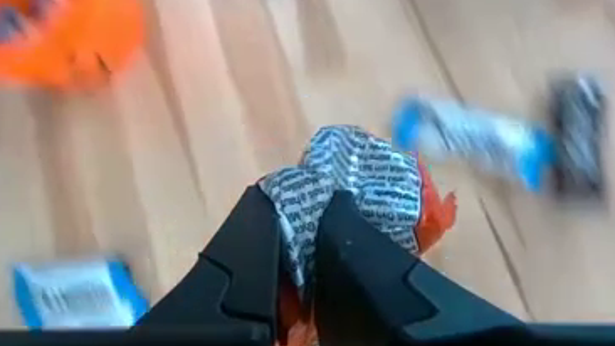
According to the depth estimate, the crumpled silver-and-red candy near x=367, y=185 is four inches from the camera.
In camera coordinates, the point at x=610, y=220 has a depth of fourteen inches.
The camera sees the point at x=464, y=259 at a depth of fourteen inches.
